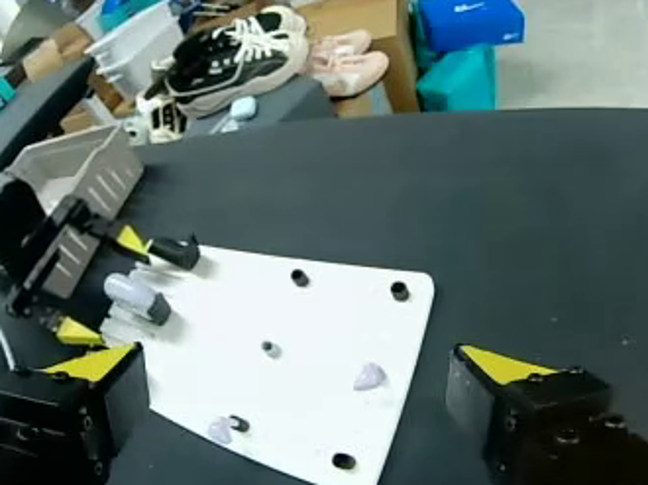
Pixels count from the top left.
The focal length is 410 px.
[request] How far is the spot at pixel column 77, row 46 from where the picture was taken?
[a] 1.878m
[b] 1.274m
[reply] a
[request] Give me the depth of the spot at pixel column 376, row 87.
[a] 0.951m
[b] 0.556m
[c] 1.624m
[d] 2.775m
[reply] a
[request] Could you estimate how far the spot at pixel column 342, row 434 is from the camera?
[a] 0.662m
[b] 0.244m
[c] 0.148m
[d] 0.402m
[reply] b
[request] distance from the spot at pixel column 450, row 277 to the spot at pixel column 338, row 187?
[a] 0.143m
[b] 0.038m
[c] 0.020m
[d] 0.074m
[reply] a
